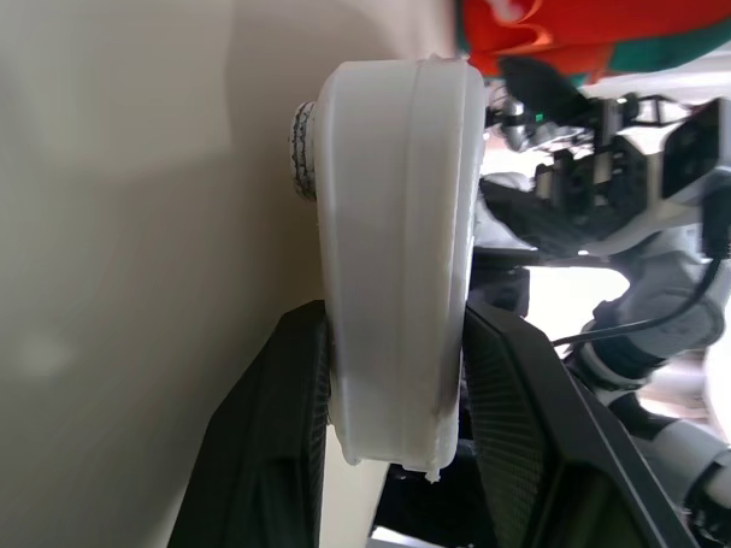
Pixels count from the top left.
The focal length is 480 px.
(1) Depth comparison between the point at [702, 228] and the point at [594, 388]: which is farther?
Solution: It would be the point at [594, 388].
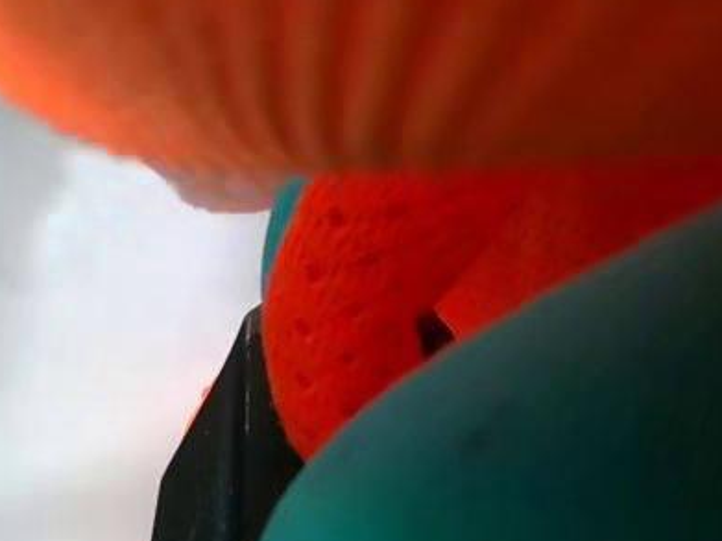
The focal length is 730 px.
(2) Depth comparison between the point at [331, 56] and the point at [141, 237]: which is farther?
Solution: It would be the point at [141, 237].
